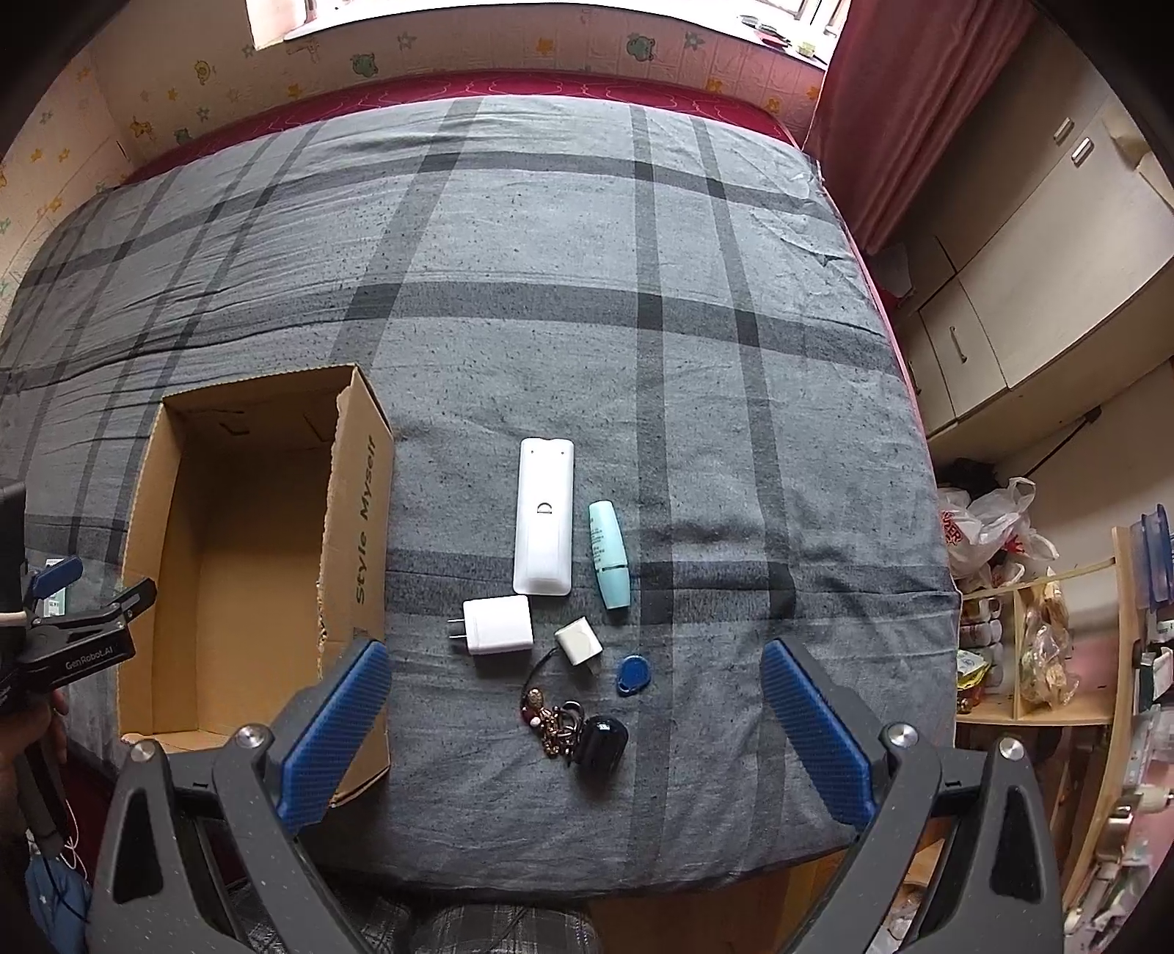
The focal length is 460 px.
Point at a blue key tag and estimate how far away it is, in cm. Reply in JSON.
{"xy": [631, 674], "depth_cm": 34.1}
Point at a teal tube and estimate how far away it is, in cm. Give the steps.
Position in the image: (608, 553)
Edges: (601, 500), (617, 611)
Span in pixels = sqrt((617 - 601)**2 + (611 - 500)**2) = 112 px
True span ~ 8.9 cm
Depth = focal length * true span / span in pixels = 460 * 8.9 / 112 = 36.6 cm
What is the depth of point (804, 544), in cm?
38.8
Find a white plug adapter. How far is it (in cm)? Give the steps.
Position in the image: (497, 623)
Edges: (465, 629), (530, 621)
Span in pixels = sqrt((530 - 465)**2 + (629 - 621)**2) = 65 px
True span ~ 5.0 cm
Depth = focal length * true span / span in pixels = 460 * 5.0 / 65 = 35.4 cm
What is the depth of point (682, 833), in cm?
30.1
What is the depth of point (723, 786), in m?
0.316
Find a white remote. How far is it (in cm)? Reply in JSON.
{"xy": [544, 514], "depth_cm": 36.4}
